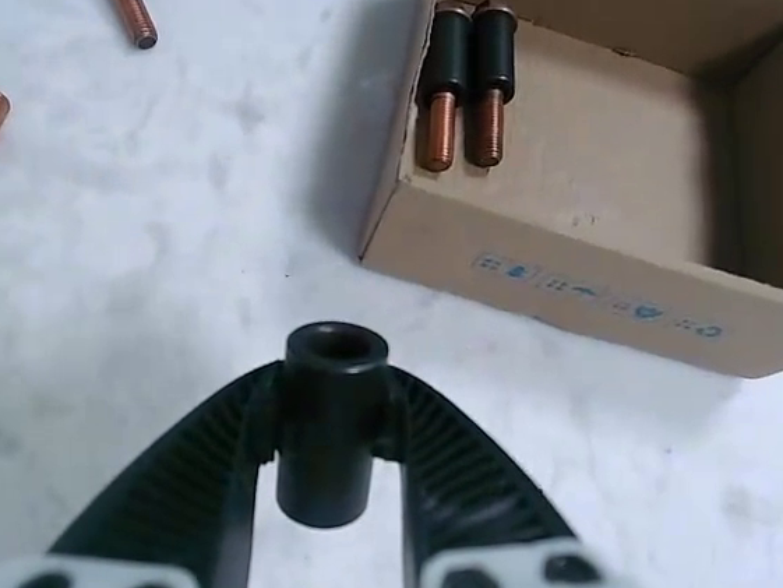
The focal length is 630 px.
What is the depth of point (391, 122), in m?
0.244
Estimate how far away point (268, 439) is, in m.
0.121
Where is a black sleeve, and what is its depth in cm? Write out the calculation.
Position in the image: (328, 436)
Edges: (338, 527), (344, 323)
Span in pixels = sqrt((344 - 338)^2 + (527 - 323)^2) = 204 px
Real span: about 4.3 cm
Distance = focal length * real span / span in pixels = 630 * 4.3 / 204 = 13.3 cm
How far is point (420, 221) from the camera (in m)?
0.184
